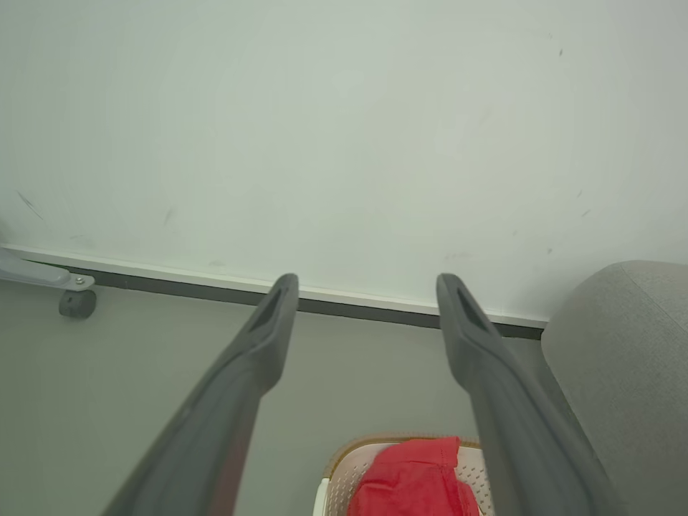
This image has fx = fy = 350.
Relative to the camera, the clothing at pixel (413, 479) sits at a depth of 41.9 centimetres.
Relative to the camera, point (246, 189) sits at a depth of 64.3 centimetres.
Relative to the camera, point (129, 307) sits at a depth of 73.1 centimetres.
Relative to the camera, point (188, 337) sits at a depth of 69.7 centimetres.
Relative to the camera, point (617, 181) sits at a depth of 61.0 centimetres.
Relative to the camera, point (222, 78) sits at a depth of 54.8 centimetres.
